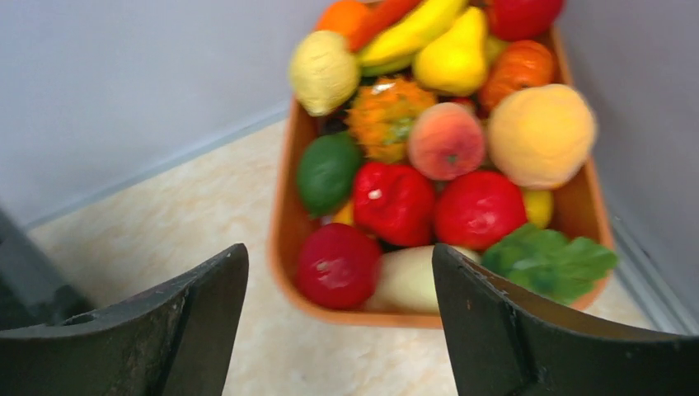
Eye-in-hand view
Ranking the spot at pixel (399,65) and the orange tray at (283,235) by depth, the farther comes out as the spot at pixel (399,65).
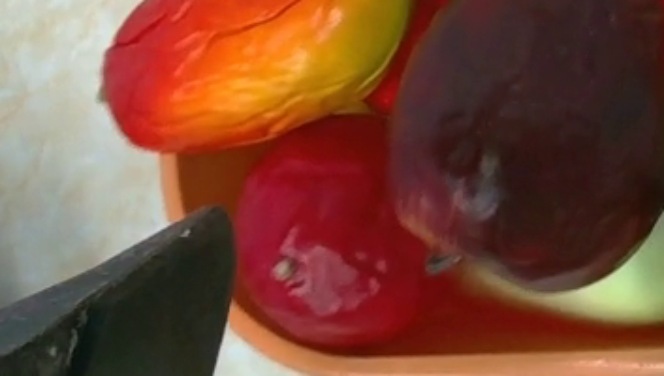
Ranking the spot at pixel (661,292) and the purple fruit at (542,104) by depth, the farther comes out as the spot at pixel (661,292).
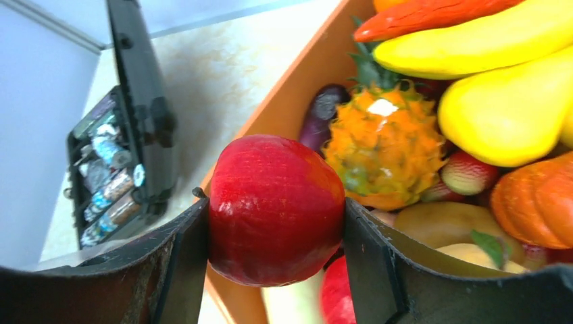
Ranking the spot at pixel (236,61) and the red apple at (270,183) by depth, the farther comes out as the spot at pixel (236,61).
